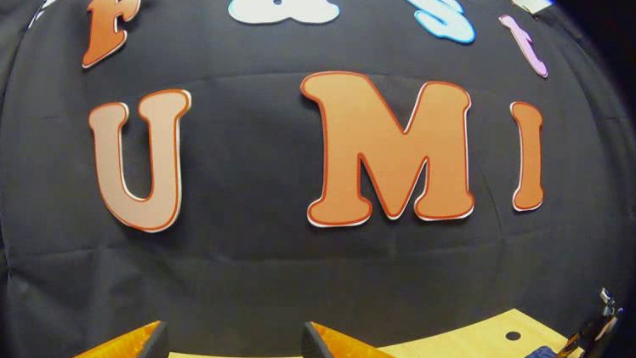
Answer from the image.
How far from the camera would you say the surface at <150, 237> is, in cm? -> It's about 45.4 centimeters away.
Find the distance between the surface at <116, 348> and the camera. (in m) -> Looks like 0.074 meters.
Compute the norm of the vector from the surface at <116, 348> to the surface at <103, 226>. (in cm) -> About 52.5 centimeters, straight-line.
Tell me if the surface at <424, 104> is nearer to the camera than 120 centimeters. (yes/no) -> yes
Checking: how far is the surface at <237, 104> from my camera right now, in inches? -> About 17.4 inches.
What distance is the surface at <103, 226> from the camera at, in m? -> The depth is 0.444 meters.
